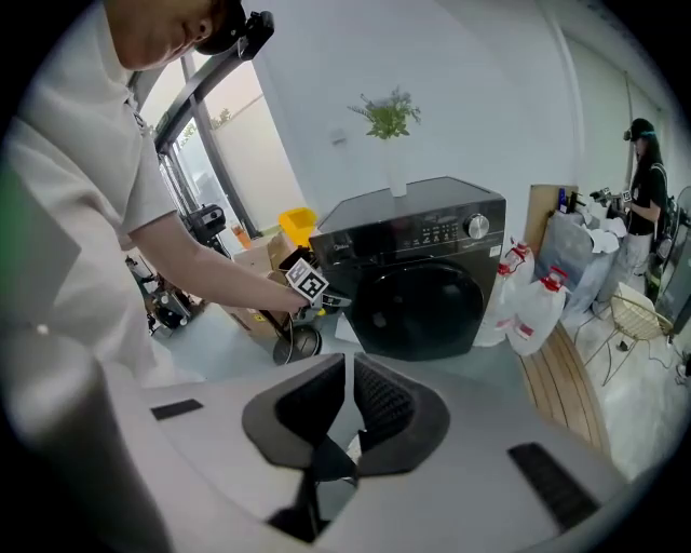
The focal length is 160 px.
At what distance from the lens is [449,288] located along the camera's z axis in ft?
1.616

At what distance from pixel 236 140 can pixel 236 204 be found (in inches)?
26.72

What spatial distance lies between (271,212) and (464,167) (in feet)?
5.671

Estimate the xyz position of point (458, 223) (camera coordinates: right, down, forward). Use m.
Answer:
(0.284, -0.141, 0.366)

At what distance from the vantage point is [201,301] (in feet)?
8.344

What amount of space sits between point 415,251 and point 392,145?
371 millimetres

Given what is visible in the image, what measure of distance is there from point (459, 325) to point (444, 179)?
64.1cm

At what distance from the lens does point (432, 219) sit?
1.236 ft

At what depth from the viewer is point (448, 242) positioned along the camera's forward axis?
40.2 centimetres

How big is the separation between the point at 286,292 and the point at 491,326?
92.5cm

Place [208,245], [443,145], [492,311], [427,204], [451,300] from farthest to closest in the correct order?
[443,145], [208,245], [492,311], [451,300], [427,204]

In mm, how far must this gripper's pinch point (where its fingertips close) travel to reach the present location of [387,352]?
840

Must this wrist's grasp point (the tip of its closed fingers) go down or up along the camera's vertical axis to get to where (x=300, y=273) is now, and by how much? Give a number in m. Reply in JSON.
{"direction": "up", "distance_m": 0.062}

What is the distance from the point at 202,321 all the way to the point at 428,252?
3226 mm

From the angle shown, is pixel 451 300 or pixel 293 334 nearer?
pixel 451 300

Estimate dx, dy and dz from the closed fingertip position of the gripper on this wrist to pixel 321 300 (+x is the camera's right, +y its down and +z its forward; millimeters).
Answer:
(-63, 8, 312)

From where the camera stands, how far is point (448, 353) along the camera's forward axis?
0.770m

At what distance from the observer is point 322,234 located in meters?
0.480

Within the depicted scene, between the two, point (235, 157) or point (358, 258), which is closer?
point (358, 258)

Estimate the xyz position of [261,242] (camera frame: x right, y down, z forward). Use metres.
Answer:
(-0.815, -0.331, 1.424)

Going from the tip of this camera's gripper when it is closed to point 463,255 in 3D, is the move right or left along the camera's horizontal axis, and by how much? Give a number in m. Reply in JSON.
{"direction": "right", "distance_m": 0.341}

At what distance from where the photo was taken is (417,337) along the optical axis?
0.698 m

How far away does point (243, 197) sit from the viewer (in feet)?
4.984

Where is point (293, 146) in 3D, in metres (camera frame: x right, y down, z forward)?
(-0.372, -0.887, 0.904)

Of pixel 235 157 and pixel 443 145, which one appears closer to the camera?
pixel 443 145

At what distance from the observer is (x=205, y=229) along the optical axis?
61.6 centimetres

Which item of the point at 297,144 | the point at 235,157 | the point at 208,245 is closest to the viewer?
the point at 208,245
